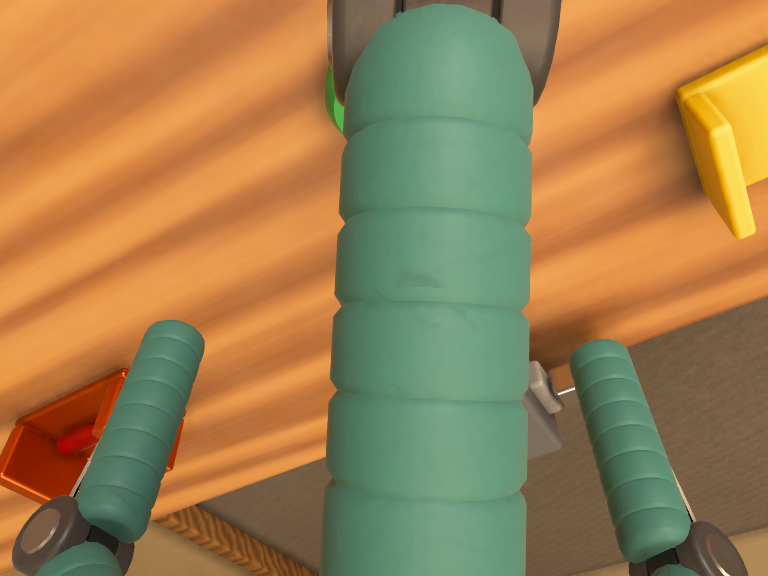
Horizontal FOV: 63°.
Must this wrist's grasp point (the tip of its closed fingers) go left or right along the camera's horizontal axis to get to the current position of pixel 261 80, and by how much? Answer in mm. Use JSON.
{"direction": "left", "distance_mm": 58}

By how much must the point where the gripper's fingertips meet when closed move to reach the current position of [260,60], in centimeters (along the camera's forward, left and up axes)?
(14.8, 5.7, 9.3)

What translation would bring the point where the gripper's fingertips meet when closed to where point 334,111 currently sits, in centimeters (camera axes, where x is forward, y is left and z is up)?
(13.8, 2.3, 6.7)

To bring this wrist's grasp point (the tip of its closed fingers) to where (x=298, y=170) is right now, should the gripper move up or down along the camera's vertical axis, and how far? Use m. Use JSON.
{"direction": "up", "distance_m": 0.052}

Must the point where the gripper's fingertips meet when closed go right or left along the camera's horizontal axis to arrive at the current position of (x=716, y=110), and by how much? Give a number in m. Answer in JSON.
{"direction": "right", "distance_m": 0.141}

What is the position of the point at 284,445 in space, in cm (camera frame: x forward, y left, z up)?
(49.2, 7.8, -12.3)

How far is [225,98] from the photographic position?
291 millimetres

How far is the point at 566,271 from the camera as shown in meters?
0.373

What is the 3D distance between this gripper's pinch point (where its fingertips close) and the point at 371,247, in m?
0.090

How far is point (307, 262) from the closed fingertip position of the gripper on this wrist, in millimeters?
236

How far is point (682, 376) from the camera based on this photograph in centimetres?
166.3

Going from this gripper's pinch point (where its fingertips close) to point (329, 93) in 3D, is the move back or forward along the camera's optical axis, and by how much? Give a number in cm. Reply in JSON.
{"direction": "forward", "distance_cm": 13.7}

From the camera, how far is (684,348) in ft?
5.194

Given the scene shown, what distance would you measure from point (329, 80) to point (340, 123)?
0.018 meters

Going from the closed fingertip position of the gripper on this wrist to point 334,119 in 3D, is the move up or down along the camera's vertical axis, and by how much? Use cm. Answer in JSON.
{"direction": "up", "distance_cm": 6.5}

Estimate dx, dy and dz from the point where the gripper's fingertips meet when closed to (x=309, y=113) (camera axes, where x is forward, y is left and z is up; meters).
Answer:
(0.166, 0.037, 0.074)

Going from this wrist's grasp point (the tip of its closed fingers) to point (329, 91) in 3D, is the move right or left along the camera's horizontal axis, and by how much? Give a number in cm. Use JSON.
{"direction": "left", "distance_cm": 2.5}

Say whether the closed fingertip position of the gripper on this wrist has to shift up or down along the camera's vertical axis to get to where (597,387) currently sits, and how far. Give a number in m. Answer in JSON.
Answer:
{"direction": "down", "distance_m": 0.029}
